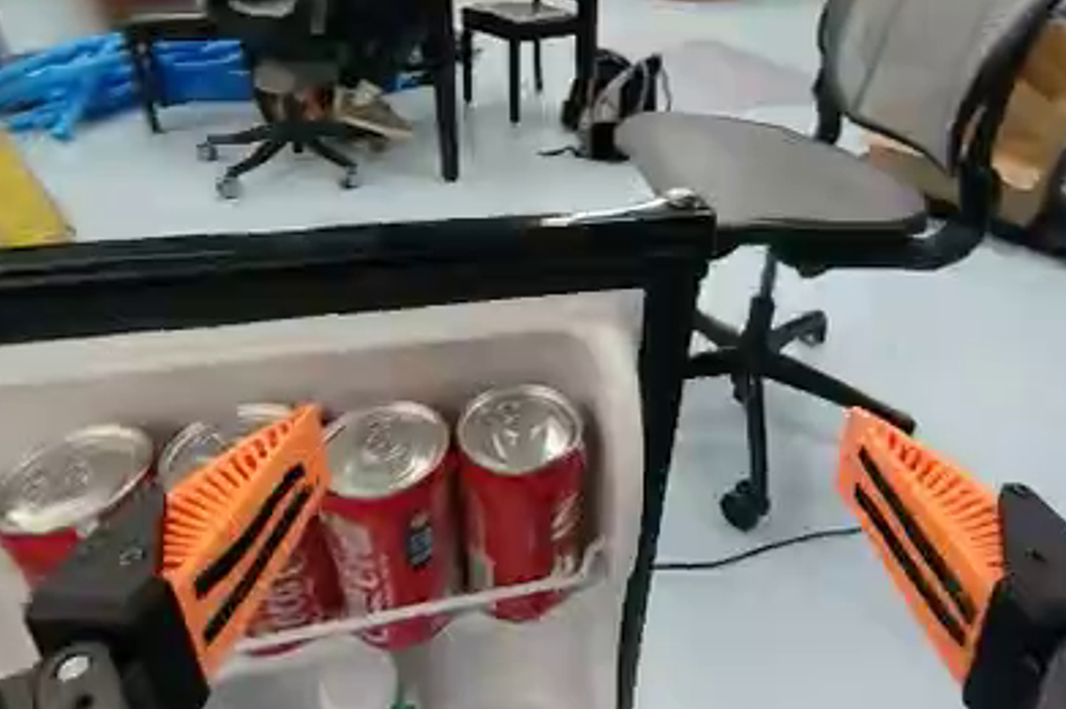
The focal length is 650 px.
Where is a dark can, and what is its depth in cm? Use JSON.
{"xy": [522, 432], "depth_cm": 27.5}
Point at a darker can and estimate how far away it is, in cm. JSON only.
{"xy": [55, 497], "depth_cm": 23.9}
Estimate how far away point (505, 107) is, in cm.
314.7
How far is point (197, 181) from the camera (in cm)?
229.9
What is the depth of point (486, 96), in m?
3.28
